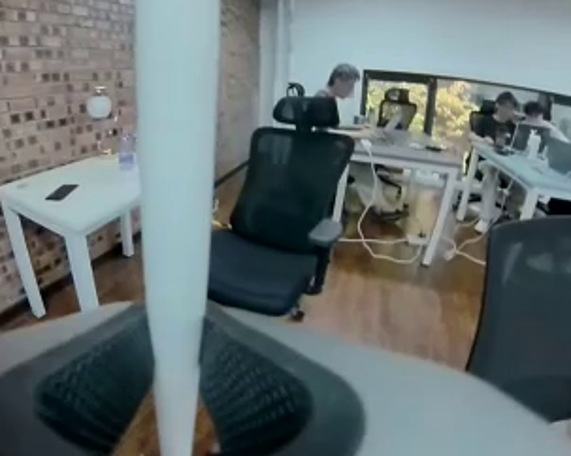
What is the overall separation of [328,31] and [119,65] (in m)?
2.947

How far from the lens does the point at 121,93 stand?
4.561ft

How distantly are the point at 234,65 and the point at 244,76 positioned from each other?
11.89 inches

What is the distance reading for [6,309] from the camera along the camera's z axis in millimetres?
1010

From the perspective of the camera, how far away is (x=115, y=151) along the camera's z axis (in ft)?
4.893

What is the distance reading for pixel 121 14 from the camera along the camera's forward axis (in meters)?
1.174

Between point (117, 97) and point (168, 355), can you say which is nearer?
point (168, 355)

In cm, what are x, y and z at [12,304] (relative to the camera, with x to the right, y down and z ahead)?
(-134.3, 50.0, 104.0)

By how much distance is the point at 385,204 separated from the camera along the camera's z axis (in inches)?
103.47

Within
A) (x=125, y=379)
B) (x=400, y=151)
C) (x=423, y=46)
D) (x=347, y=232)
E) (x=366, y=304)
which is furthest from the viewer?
(x=423, y=46)

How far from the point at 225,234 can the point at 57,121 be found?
104.1cm

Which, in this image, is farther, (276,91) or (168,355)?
(276,91)

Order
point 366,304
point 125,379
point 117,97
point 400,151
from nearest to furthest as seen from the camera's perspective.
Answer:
point 125,379
point 117,97
point 366,304
point 400,151

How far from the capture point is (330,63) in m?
3.420

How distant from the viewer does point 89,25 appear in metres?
0.998

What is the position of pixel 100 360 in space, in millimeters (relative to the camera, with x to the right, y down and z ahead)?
(-51, 44, 73)

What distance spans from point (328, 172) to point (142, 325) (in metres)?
1.276

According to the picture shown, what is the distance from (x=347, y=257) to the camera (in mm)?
2168

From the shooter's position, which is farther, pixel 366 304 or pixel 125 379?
pixel 366 304

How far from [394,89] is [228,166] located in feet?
7.184

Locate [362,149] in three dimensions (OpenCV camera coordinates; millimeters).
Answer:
(535, -502, 1937)

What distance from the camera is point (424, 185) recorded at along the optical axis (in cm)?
366.2

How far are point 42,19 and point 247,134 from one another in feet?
9.569
